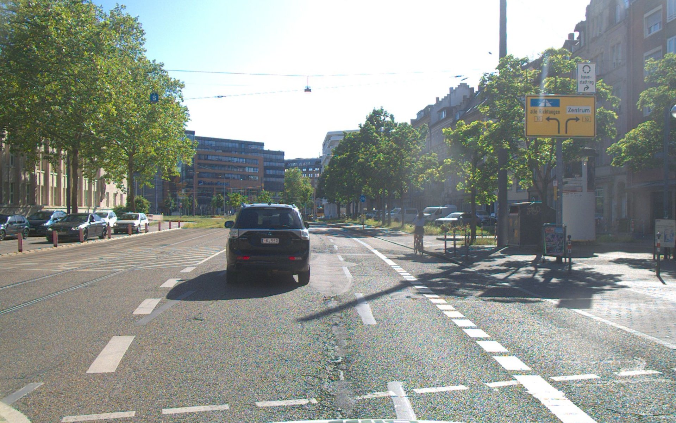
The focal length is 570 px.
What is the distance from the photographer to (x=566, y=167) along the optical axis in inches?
988

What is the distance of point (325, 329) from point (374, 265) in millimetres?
9740

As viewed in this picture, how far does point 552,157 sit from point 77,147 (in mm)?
37643

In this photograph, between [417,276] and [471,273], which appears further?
[471,273]

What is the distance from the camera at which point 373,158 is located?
163 feet

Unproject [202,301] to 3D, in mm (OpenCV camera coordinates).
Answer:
(-2411, 1528, 9746)

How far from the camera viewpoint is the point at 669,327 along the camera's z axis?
7.81 m

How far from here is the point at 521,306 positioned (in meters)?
9.58

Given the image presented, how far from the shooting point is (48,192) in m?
61.8

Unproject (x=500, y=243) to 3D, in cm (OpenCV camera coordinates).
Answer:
(673, 144, 2432)

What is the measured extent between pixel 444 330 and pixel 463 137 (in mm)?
20325

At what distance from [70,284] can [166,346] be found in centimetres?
715

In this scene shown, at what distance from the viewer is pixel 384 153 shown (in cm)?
4819

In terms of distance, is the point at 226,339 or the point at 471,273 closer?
the point at 226,339

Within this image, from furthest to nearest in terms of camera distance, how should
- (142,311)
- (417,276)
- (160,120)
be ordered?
(160,120) > (417,276) > (142,311)

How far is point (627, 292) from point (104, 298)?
1010 cm

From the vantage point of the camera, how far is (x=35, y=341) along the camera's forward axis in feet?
22.1

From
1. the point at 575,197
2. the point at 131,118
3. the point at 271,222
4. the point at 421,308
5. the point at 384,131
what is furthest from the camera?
the point at 384,131

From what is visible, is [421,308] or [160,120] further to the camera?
[160,120]

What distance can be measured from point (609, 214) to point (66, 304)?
149 ft

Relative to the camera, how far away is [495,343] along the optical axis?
6.72 metres

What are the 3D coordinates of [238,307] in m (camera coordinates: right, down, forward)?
(-1.70, 1.54, 9.22)

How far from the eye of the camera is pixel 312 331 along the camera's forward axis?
7.41 metres
